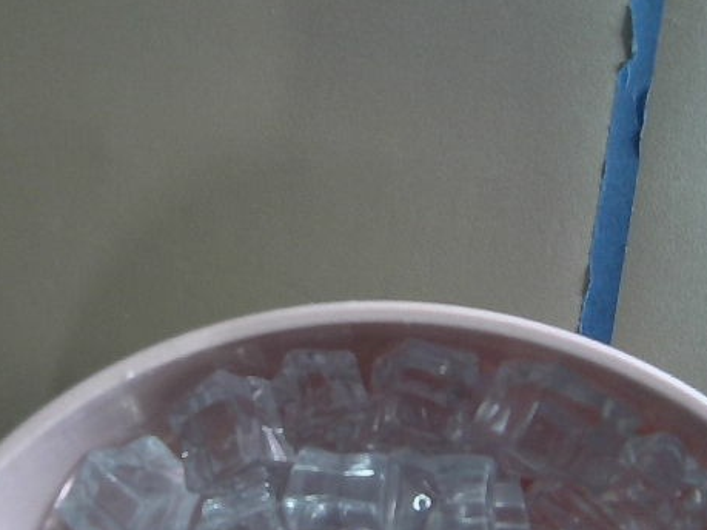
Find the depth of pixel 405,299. 22.0 centimeters
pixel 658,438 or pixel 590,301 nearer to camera pixel 658,438
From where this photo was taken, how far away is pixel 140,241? 22.0 centimeters
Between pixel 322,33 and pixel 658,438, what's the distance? 14.4 centimeters
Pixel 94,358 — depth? 22.2 centimeters
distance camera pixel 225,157 21.8 centimeters
